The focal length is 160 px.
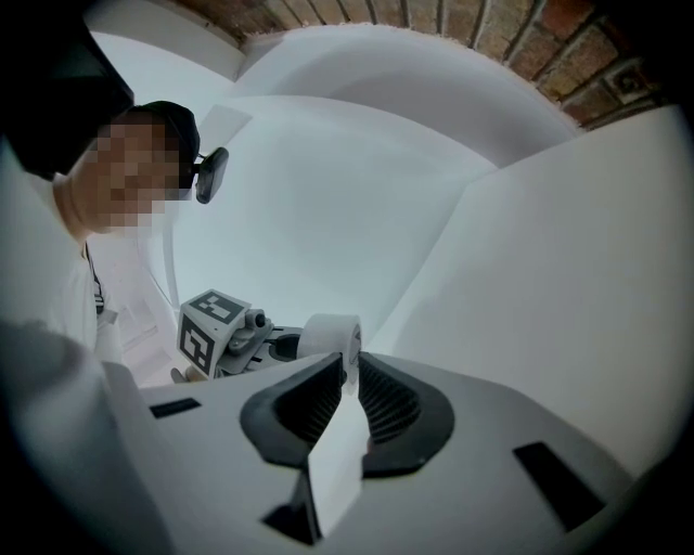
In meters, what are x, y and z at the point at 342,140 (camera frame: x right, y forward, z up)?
(-0.016, 0.369, 0.361)

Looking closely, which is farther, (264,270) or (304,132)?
(264,270)

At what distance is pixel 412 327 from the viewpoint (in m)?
0.31

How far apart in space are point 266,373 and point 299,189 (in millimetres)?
500

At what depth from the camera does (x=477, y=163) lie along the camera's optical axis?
207mm

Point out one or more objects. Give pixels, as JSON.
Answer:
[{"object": "roll", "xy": [329, 335]}]

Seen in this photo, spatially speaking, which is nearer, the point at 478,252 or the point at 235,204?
the point at 478,252

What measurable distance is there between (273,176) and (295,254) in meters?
0.27

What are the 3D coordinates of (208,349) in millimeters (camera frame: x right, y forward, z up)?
(-136, 123, -74)

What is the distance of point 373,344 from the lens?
492 mm

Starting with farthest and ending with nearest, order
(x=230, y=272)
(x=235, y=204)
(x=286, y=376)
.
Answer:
1. (x=230, y=272)
2. (x=235, y=204)
3. (x=286, y=376)

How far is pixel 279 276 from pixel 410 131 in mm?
570

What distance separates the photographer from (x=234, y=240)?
1.952 feet

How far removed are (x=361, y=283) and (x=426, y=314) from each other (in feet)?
0.77

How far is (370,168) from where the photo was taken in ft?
1.23

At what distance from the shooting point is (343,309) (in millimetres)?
528

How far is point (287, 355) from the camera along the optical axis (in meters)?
0.19

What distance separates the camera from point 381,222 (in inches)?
16.28
